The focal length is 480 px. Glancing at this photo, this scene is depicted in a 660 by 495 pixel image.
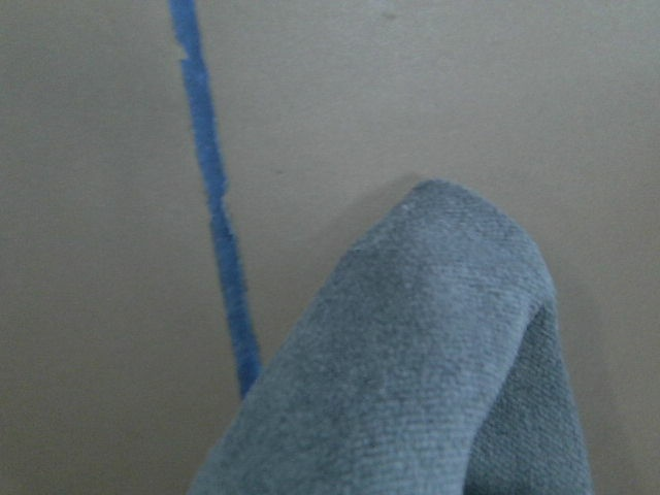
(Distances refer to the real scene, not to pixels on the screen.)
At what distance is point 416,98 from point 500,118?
3.5cm

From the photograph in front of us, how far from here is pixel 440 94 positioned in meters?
0.189

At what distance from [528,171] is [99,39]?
173 millimetres

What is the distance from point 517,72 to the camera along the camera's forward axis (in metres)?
0.192

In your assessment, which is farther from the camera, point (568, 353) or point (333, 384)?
point (568, 353)

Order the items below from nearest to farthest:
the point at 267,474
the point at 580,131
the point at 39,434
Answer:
the point at 267,474
the point at 39,434
the point at 580,131

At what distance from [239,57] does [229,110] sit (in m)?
0.022

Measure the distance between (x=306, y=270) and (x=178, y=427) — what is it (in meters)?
0.073

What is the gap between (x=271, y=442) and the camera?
12.4 centimetres

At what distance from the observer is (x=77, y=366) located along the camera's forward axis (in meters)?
0.171

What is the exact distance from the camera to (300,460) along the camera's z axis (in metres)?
0.118

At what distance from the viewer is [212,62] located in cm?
18.3

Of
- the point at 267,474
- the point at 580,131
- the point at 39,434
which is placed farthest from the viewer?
the point at 580,131

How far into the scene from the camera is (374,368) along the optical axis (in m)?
0.130

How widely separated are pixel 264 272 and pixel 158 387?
0.056m

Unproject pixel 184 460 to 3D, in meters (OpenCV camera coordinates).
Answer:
(-0.053, 0.077, 0.171)

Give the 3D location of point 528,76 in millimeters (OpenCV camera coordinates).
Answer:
(79, -68, 192)

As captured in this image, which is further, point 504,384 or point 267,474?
point 504,384

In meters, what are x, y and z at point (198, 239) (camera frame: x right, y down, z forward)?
(-0.049, -0.002, 0.177)

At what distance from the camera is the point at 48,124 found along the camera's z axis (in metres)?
0.176

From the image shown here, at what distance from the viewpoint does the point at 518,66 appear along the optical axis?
192 mm

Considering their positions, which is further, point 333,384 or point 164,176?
point 164,176
